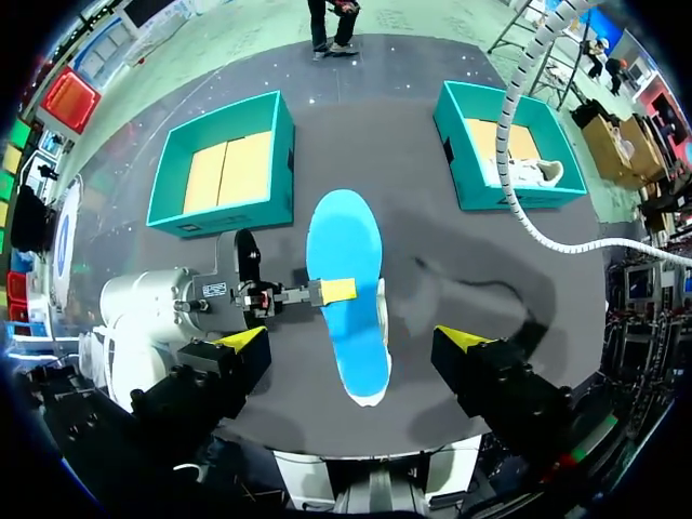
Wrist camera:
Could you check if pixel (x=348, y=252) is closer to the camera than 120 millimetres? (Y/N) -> N
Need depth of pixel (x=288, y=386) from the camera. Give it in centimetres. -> 45.6
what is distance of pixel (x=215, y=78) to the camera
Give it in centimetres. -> 170.6
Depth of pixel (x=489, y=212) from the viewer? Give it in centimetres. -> 49.2
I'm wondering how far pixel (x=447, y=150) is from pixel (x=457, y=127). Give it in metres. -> 0.095
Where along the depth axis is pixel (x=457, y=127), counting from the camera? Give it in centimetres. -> 41.9
